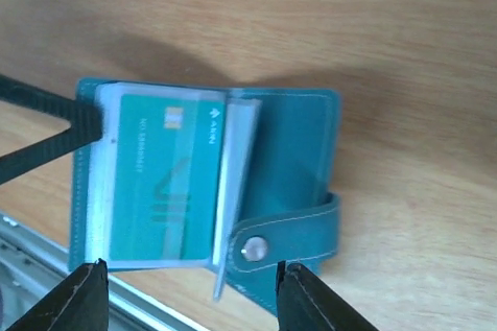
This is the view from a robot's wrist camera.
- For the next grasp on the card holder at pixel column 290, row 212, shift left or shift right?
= right
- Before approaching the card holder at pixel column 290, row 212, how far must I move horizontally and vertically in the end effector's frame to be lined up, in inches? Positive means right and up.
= [1.5, -0.9]
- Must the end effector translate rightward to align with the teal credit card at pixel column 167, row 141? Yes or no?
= No.
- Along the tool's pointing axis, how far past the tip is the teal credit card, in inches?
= 4.6
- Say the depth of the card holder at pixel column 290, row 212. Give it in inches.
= 6.3
